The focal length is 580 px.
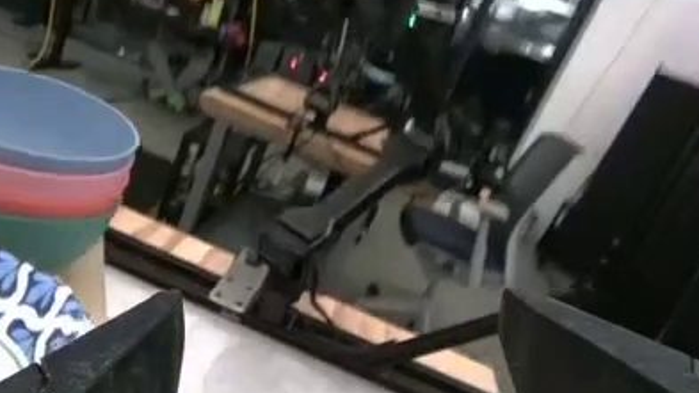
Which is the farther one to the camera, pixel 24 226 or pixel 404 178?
pixel 404 178

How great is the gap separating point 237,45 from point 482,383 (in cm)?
353.2

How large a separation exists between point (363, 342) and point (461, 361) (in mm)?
201

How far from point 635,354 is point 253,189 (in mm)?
3015

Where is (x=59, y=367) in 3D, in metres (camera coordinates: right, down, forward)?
(-0.037, 0.022, 0.069)

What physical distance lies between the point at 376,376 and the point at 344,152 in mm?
1365

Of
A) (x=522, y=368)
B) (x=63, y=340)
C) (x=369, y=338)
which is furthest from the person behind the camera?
(x=369, y=338)

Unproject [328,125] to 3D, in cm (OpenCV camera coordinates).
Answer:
(-8.7, -26.7, 220.0)

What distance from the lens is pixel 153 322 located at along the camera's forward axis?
8.6 cm

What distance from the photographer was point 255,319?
79.1 cm

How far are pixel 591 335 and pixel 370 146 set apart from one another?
2.108 metres

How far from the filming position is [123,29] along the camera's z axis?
3.989 metres

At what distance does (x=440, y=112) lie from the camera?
32.42 inches

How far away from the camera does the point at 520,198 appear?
9.337 ft

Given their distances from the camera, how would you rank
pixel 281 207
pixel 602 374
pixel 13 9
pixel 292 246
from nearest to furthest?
pixel 602 374
pixel 292 246
pixel 281 207
pixel 13 9

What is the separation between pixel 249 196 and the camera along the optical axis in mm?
2982

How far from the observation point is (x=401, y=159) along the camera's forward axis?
2.804 feet

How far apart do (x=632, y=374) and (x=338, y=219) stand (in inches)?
27.35

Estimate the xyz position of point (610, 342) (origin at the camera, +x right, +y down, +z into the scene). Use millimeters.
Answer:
(37, 21, 85)

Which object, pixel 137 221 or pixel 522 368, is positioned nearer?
pixel 522 368

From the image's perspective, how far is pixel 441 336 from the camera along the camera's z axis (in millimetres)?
797

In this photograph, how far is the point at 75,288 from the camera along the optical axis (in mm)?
440

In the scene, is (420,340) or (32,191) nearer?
(32,191)
